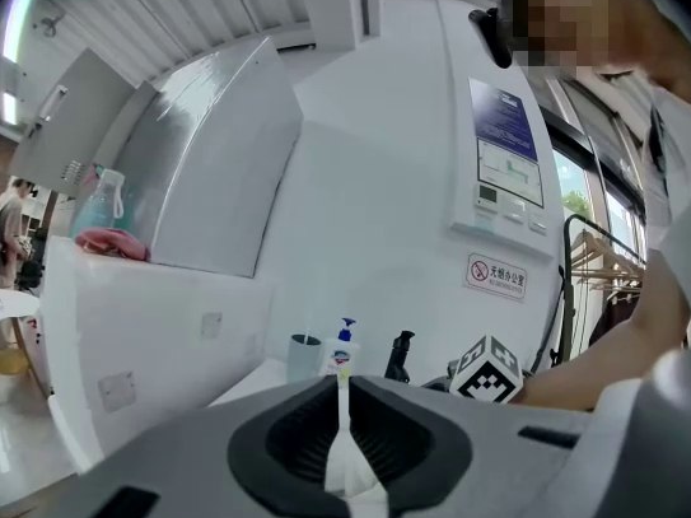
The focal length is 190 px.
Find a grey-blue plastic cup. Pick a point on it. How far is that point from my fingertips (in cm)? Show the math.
Where the fingertips would meet: pixel (355, 371), depth ≈ 11.0 cm
Grey-blue plastic cup: pixel (303, 349), depth ≈ 44.1 cm
Forward = object depth - fingertip depth = 44.1 - 11.0 = 33.1 cm
Right of the fingertips ≈ -10.1 cm
Down from the fingertips ≈ 10.4 cm
Straight-line distance = sqrt(forward^2 + right^2 + down^2) = sqrt(33.1^2 + (-10.1)^2 + 10.4^2) = 36.1 cm
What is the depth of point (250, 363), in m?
0.515
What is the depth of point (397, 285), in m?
0.581
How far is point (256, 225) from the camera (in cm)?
57.2
